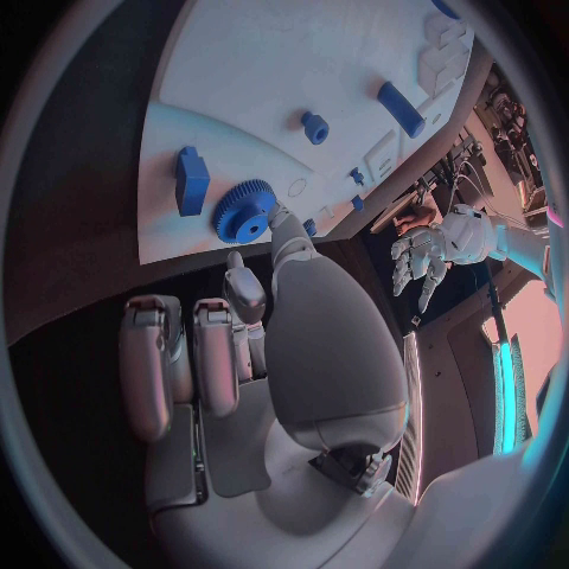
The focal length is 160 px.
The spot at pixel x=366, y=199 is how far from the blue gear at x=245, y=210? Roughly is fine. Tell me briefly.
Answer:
It comes to 34 cm.
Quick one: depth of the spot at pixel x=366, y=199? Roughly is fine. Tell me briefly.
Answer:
Somewhere near 34 cm.
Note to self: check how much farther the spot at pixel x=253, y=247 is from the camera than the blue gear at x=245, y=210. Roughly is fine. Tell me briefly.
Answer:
About 11 cm further away.
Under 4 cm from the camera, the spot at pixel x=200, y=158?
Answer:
No
